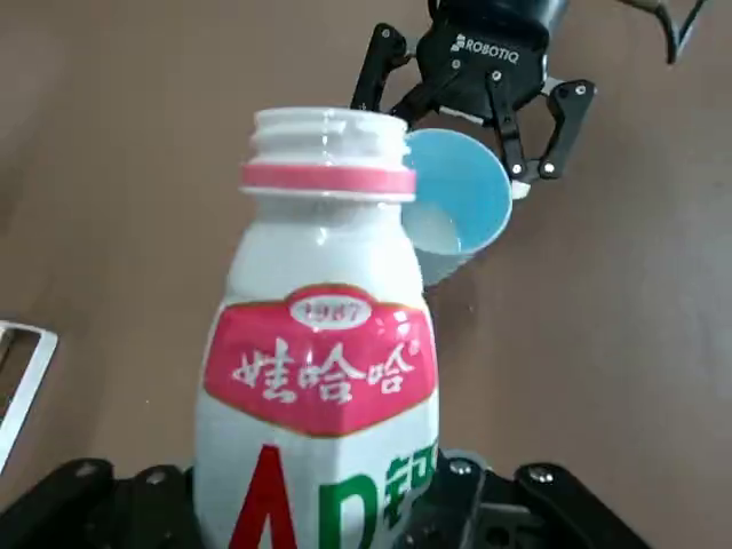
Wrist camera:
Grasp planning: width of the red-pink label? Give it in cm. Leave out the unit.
2.9
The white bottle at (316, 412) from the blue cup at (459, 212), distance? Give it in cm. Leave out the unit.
23.3
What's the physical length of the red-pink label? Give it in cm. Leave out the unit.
4.9
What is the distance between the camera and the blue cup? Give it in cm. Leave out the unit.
29.5
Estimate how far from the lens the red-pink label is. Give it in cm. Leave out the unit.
8.6
